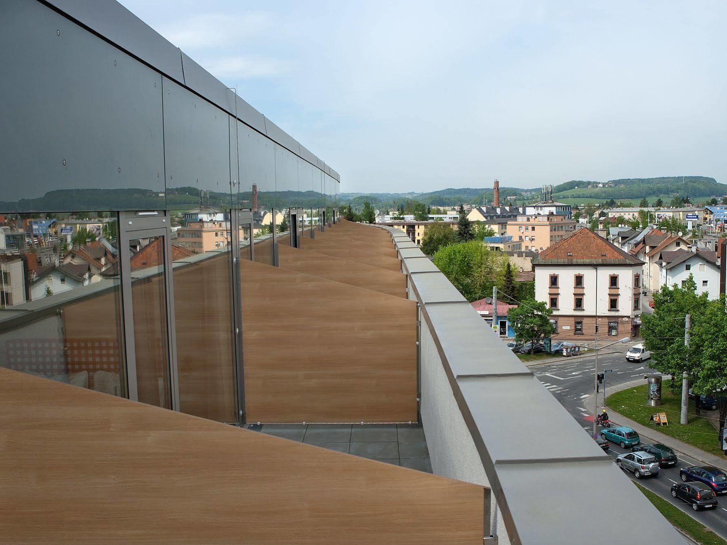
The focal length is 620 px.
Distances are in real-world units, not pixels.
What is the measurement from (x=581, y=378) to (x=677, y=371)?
7.00 metres

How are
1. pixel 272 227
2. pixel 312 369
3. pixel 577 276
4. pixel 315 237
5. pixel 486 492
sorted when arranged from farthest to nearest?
pixel 577 276, pixel 315 237, pixel 272 227, pixel 312 369, pixel 486 492

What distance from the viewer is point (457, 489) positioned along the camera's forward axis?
206 centimetres

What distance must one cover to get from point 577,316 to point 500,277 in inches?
614

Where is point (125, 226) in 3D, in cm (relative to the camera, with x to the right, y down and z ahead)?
(-114, -22, 300)

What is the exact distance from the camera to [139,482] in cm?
216

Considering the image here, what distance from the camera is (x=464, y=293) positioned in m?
60.1

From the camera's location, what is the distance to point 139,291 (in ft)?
10.6

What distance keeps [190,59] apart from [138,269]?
152 centimetres

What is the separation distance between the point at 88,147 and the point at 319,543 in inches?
69.0

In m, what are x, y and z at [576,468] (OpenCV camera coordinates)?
(0.62, 0.57, 1.81)

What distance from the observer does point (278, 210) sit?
8.37 metres

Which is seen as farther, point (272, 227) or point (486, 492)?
point (272, 227)

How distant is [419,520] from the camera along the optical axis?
6.85 feet

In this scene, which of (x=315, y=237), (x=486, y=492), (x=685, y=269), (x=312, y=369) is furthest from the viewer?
(x=685, y=269)

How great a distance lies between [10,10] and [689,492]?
24.0 m

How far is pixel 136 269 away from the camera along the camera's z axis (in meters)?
3.17

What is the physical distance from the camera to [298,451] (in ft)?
7.09

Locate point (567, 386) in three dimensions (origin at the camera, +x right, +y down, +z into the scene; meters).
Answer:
(10.93, 6.14, 33.38)

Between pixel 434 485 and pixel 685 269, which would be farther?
pixel 685 269

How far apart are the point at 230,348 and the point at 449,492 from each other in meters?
3.37

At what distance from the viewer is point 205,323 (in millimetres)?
4403

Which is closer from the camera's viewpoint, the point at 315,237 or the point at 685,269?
the point at 315,237
